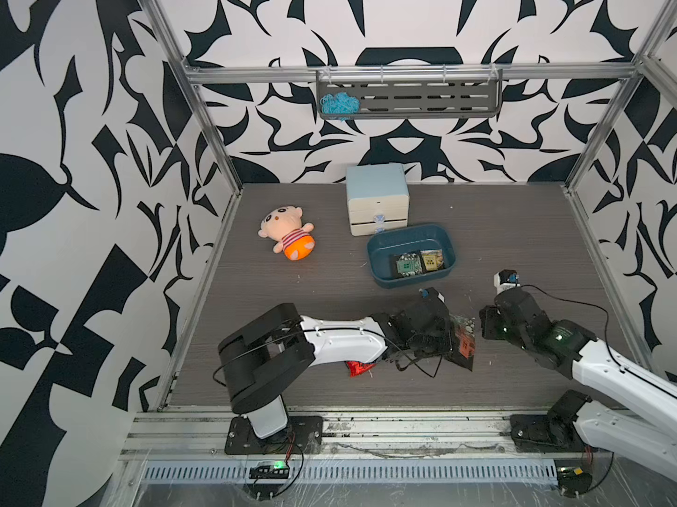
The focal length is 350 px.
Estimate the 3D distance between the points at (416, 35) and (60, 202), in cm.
81.3
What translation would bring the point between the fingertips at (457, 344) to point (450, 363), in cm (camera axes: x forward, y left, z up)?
1.9, 1.2, -5.3
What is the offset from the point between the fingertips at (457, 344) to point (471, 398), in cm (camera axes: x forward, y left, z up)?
-2.7, -2.8, -11.2
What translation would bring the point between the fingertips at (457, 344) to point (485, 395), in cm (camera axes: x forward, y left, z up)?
-1.9, -6.2, -10.9
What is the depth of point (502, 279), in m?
0.759
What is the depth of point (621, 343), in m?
0.893
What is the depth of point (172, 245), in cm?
91.9
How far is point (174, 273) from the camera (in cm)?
93.7
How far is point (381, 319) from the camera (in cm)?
64.6
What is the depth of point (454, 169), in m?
1.224
